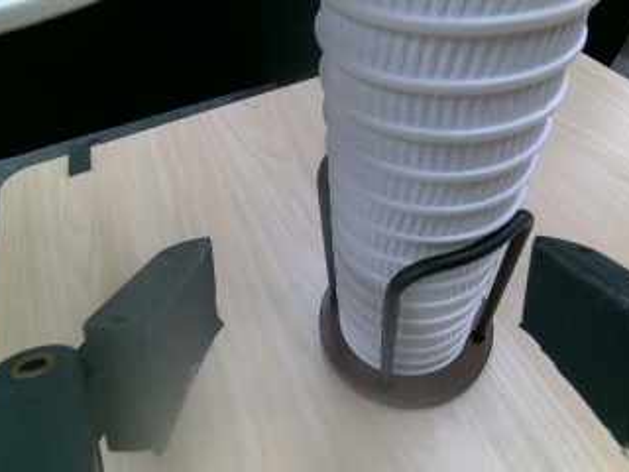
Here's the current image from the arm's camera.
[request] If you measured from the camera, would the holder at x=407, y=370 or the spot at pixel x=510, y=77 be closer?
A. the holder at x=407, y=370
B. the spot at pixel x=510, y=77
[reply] B
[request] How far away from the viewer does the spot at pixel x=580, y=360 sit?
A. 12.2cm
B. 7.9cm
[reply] B
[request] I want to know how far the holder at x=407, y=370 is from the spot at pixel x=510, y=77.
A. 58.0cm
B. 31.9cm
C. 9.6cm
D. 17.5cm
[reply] D
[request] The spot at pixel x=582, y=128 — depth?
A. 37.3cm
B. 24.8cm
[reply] A
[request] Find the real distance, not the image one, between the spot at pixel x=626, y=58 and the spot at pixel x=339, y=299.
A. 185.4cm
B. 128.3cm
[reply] A
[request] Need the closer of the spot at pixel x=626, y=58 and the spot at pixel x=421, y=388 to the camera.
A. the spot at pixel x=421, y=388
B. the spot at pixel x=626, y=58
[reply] A
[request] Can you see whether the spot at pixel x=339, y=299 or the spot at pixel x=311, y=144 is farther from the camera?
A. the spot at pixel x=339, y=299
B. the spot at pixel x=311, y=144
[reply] B
